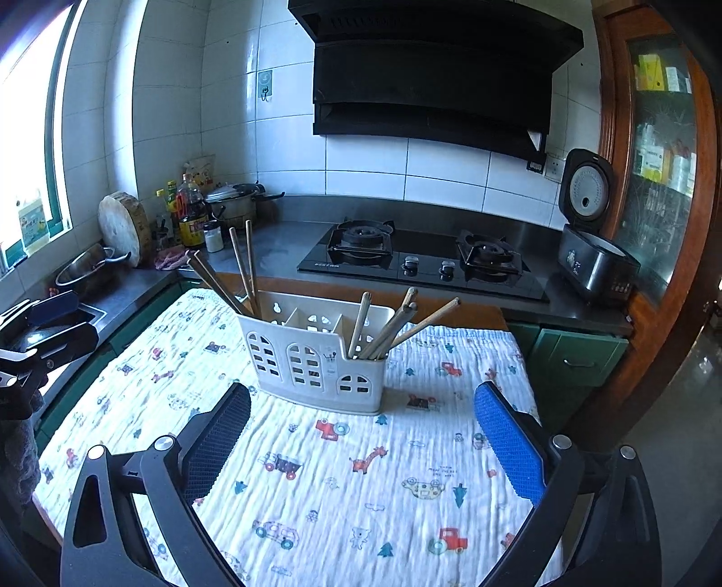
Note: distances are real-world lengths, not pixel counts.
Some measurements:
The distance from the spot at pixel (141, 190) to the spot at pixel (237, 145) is 48.6 cm.
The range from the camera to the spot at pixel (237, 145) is 103.4 cm.
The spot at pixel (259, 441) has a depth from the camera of 32.2 cm.
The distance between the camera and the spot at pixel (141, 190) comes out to 77.8 cm.
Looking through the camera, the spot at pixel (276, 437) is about 32.9 cm away.
